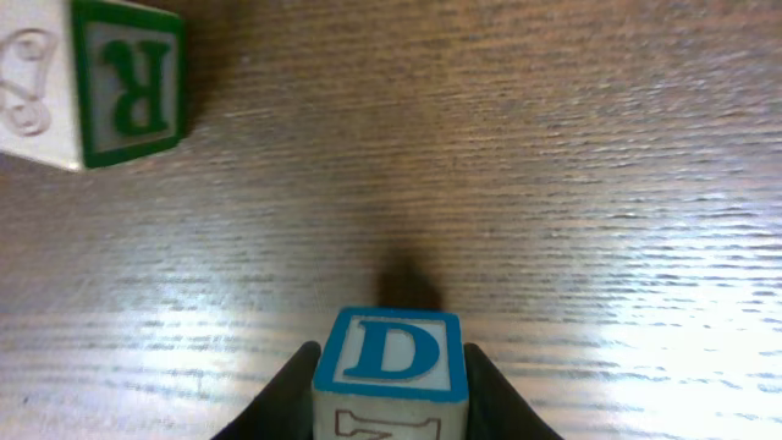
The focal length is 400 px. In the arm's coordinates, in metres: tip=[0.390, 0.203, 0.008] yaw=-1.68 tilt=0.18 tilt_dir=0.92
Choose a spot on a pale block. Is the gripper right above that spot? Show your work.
Pale block: pixel (389, 384)
Going straight down, the gripper lands at: (396, 326)
Offset right in the image ≈ 0.004 m
Offset up in the image ≈ 0.012 m, ignoring height (the point only appears below the landing spot because of the viewpoint)
Image right, in the arm's axes = (cos(yaw), sin(yaw)) = (cos(-1.68), sin(-1.68)) = (-0.109, -0.994)
Image up, in the arm's axes = (-sin(yaw), cos(yaw)) = (0.994, -0.109)
Move = offset right × image right + offset up × image up = 0.004 × (-0.109, -0.994) + 0.012 × (0.994, -0.109) = (0.011, -0.005) m
Target = tip + move = (0.390, 0.203) + (0.011, -0.005) = (0.401, 0.198) m
Distance to move = √(0.011² + (-0.005)²) = 0.012 m
Lined up (within 0.02 m)? 0.012 < 0.02, so yes
